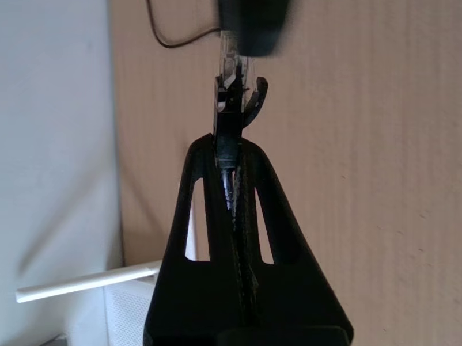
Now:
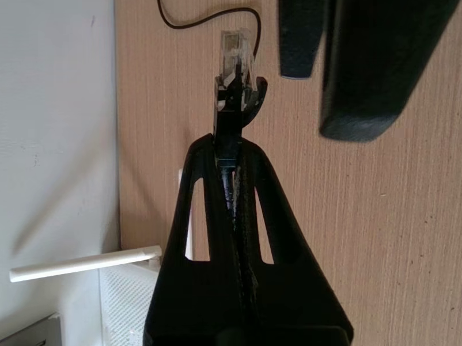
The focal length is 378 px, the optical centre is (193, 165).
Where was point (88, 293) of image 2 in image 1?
[94, 313]
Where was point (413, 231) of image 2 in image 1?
[411, 226]
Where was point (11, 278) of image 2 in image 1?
[18, 298]
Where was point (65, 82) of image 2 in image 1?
[65, 104]
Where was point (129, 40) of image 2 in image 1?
[125, 62]
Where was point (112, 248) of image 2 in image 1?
[116, 265]
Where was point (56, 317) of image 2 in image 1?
[63, 338]
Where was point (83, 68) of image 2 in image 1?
[82, 91]
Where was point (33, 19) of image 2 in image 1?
[33, 46]
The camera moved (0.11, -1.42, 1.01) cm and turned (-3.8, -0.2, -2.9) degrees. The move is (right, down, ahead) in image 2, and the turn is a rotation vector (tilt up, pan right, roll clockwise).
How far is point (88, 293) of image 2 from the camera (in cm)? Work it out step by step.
In image 1: (94, 313)
Lens distortion: small
With the camera's turn undone = (94, 313) rotated by (3.8, 0.2, 2.9) degrees = (91, 280)
Shift in y = 280 − 293 = -13 px
Pixels from centre = 280 − 165 = 115 px
Depth = (focal length × move down − pixels from centre × move ahead) / shift = (378 × (-1.42) − 115 × 1.01) / (-13) = (-536.76 − 116.15) / (-13) = -652.91 / (-13) = 50.2 cm
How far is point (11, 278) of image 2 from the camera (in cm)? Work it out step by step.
In image 1: (18, 298)
Lens distortion: small
With the camera's turn undone = (18, 298) rotated by (3.8, 0.2, 2.9) degrees = (17, 262)
Shift in y = 262 − 278 = -16 px
Pixels from centre = 262 − 165 = 97 px
Depth = (focal length × move down − pixels from centre × move ahead) / shift = (378 × (-1.42) − 97 × 1.01) / (-16) = (-536.76 − 97.97) / (-16) = -634.73 / (-16) = 39.7 cm
